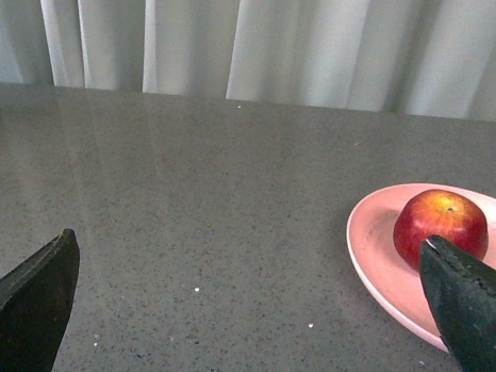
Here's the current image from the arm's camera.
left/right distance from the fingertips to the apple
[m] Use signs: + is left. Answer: -0.202
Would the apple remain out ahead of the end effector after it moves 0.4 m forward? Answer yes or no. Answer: no
